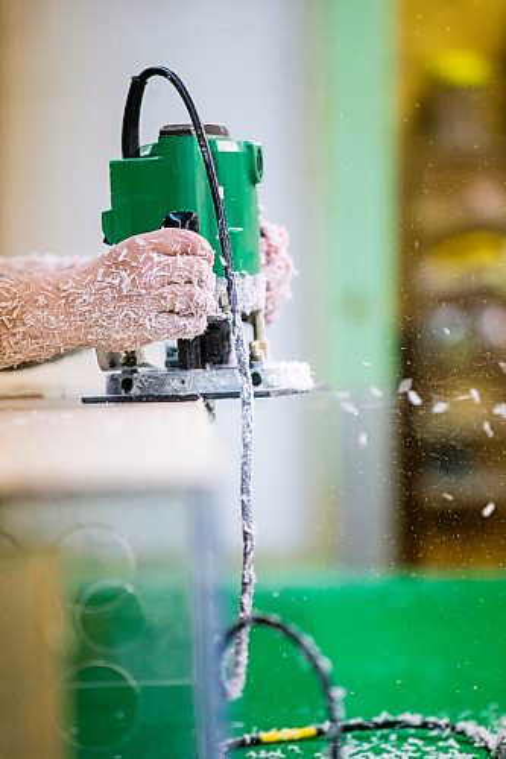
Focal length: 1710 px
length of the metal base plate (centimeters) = 19
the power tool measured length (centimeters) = 28
